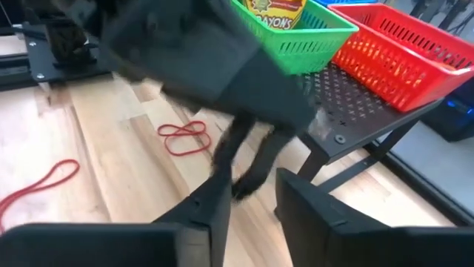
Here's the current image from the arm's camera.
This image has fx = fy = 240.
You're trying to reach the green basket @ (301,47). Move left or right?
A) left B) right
B)
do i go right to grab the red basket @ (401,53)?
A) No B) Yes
B)
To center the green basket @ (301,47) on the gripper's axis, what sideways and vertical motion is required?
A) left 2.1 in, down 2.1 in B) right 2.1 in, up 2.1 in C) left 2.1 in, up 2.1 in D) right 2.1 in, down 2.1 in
B)
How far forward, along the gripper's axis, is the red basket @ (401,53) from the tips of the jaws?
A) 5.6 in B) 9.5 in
A)
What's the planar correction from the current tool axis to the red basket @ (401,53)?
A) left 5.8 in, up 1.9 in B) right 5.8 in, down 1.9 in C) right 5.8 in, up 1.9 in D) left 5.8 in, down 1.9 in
C)
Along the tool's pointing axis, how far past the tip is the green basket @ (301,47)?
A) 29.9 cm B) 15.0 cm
B)
